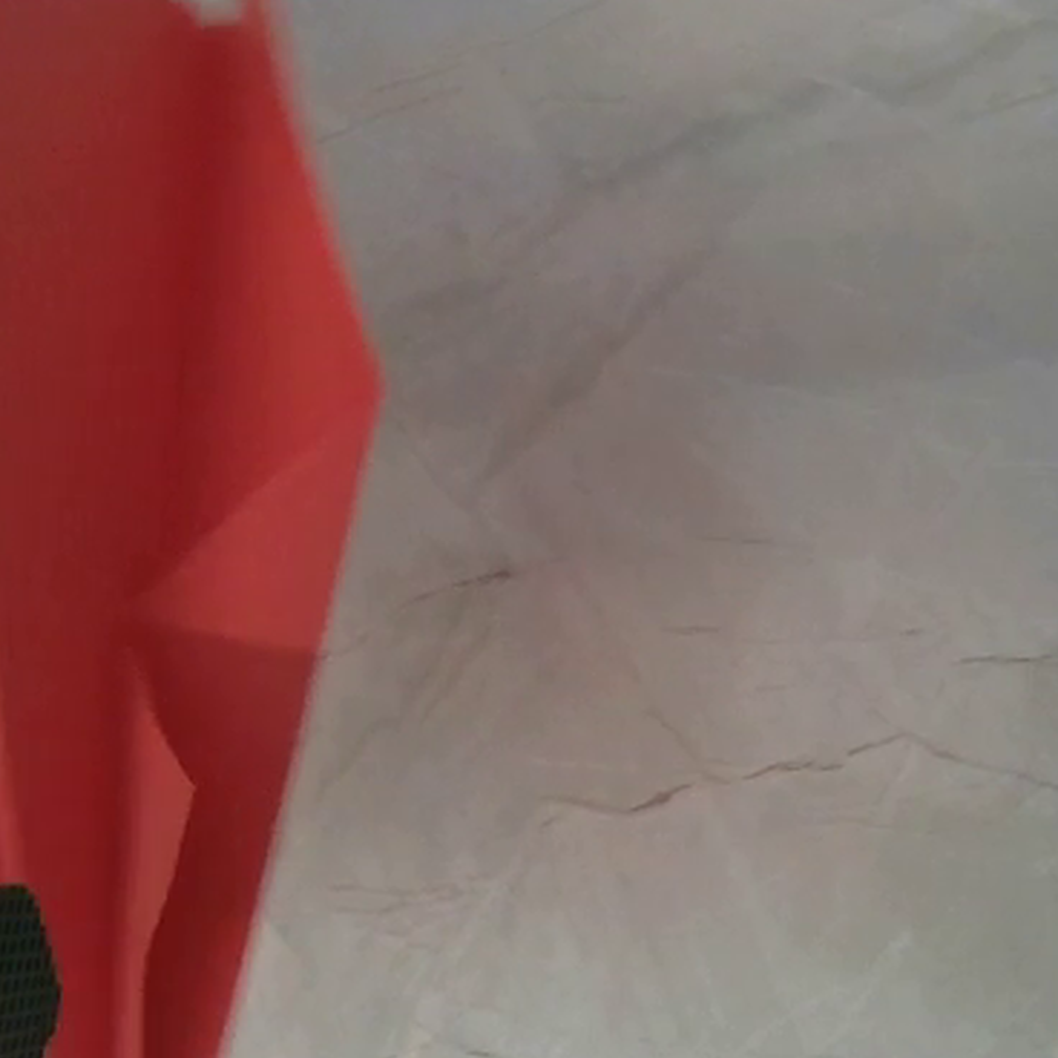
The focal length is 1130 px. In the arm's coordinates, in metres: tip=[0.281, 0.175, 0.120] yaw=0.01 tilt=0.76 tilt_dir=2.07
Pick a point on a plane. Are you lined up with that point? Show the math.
Plane: pixel (18, 481)
Where the gripper would land, going straight down: (857, 832)
Error right in the picture ≈ -0.091 m
Error up in the picture ≈ 0.051 m
Picture right, in the arm's axes = (cos(yaw), sin(yaw)) = (cos(0.01), sin(0.01)) = (1.000, 0.010)
Picture up, in the arm's axes = (-sin(yaw), cos(yaw)) = (-0.010, 1.000)
Move = error right * picture right + error up * picture up = -0.091 * (1.000, 0.010) + 0.051 * (-0.010, 1.000) = (-0.092, 0.050) m
Goal = tip + move = (0.281, 0.175) + (-0.092, 0.050) = (0.189, 0.225) m
Distance to move = sqrt((-0.092)^2 + 0.050^2) = 0.105 m
Lined up (within 0.02 m)? 0.105 >= 0.02, so no
